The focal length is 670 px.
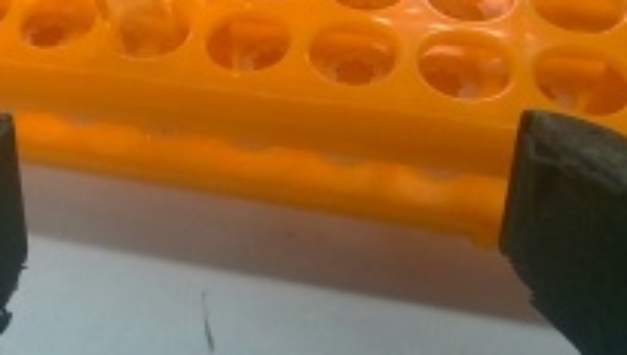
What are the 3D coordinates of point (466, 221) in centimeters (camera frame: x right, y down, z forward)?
(3.3, 1.0, 15.4)

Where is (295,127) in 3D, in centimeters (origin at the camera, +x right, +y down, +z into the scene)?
(-0.4, -1.0, 13.7)

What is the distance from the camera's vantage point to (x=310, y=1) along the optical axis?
0.486 feet

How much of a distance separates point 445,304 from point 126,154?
0.084 meters

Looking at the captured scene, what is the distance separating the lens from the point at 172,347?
0.510ft

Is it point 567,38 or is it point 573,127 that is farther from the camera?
point 567,38

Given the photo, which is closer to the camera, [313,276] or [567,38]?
[567,38]

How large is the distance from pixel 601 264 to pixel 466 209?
0.218ft

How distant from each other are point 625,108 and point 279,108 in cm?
6.6

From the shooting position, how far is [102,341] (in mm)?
156

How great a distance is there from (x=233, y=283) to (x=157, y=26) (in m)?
0.065

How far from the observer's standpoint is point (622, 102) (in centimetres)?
14.0

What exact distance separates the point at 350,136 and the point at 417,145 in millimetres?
13

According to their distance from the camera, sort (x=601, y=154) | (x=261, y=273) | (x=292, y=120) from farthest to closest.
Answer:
(x=261, y=273)
(x=292, y=120)
(x=601, y=154)

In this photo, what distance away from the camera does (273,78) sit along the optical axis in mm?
137

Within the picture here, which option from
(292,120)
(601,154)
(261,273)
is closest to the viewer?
(601,154)

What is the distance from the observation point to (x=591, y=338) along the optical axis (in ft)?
0.291

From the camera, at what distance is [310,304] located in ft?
0.535

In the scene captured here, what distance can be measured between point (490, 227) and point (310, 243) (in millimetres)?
44

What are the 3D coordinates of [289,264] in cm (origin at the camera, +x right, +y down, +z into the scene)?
(-0.7, 2.2, 16.9)

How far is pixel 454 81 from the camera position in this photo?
14.3 centimetres

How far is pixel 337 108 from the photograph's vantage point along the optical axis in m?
0.134

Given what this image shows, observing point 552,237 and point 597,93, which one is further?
point 597,93
